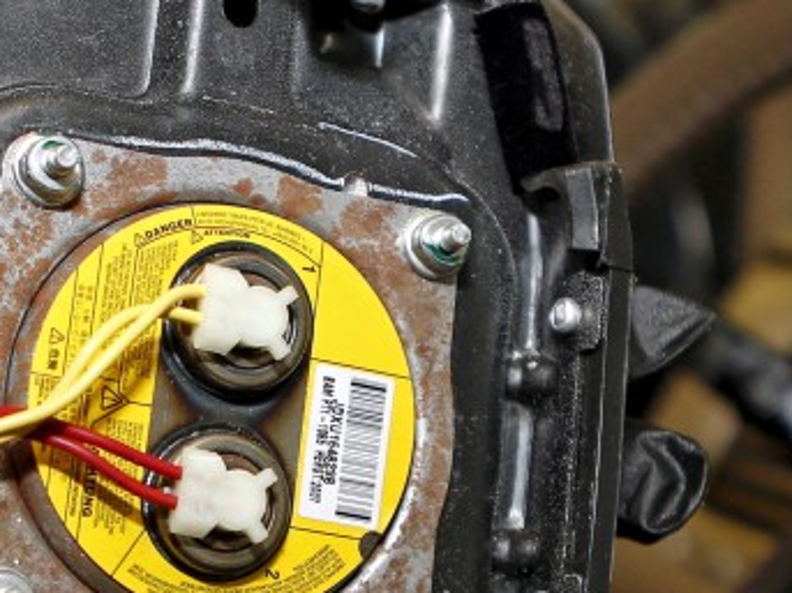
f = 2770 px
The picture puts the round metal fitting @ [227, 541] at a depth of 45.9 cm.
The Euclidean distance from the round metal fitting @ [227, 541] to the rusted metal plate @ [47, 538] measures 3.0 cm.
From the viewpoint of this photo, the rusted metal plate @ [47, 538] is 44.9 cm away.
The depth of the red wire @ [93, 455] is 44.4 cm.
